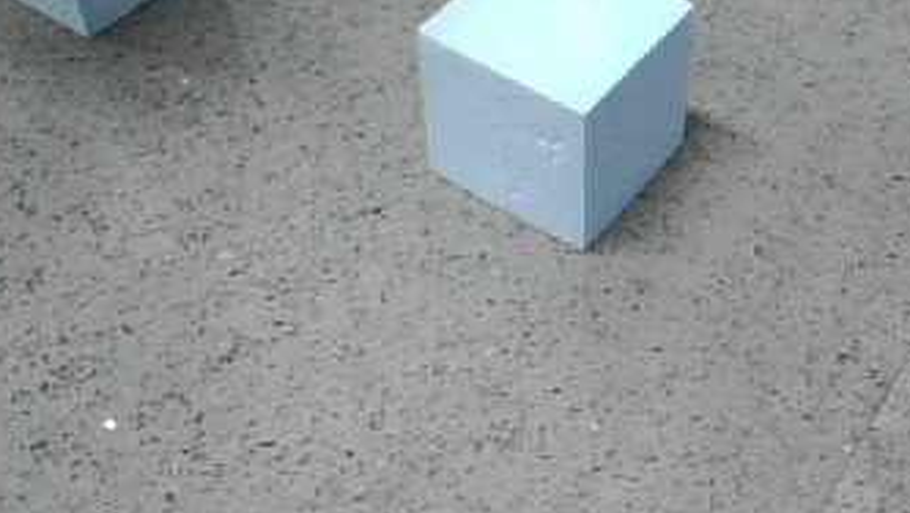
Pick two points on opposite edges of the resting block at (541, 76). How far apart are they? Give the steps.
Physical size ~ 8.9 cm
Endpoints: (433, 19), (675, 147)
Size in the image = sqrt((675 - 433)**2 + (147 - 19)**2) = 274 px
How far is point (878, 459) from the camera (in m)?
0.373
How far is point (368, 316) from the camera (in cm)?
39.5
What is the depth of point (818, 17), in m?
0.495
